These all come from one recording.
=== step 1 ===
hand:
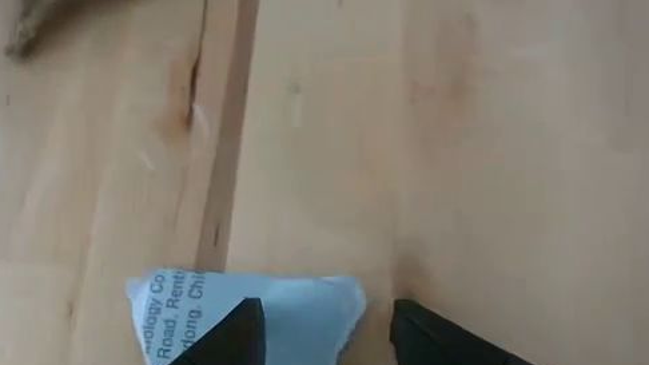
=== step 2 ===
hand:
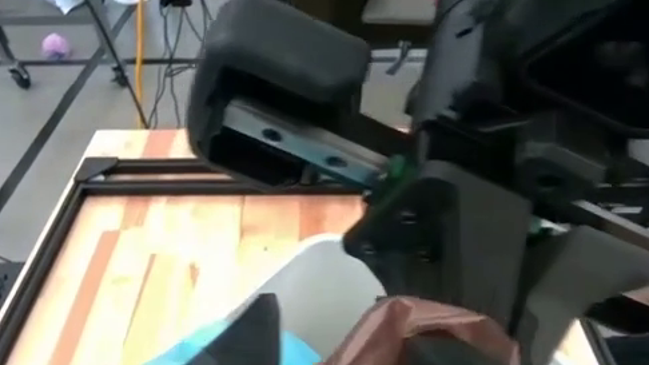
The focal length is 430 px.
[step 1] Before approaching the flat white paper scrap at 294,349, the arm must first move 1 cm to the left and 1 cm down.
